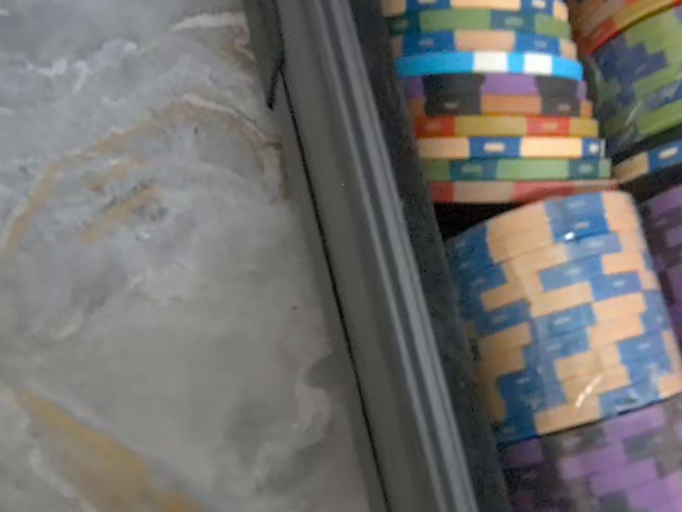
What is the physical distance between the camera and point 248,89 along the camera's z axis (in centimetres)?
14.7

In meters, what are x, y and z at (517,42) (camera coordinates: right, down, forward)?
(0.030, -0.032, 0.106)

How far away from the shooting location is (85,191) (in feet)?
0.440

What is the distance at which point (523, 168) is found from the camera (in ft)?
0.314

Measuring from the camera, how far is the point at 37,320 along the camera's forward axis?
126 millimetres

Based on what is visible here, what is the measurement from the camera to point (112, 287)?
130mm

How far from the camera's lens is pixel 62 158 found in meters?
0.135

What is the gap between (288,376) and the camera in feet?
0.429

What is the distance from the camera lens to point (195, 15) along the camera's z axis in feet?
0.489

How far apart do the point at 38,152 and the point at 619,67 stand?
11.0cm

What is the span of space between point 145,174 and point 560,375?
0.293ft

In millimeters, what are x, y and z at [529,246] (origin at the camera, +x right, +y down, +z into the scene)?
(27, -1, 90)

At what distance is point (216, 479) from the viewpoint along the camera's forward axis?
0.403 ft

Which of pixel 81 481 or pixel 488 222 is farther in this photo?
pixel 81 481

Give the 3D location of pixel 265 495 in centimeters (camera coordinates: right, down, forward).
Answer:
(-1.3, 4.2, 12.4)

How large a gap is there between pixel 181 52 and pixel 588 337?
0.333 feet

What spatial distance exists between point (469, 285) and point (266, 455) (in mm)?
57
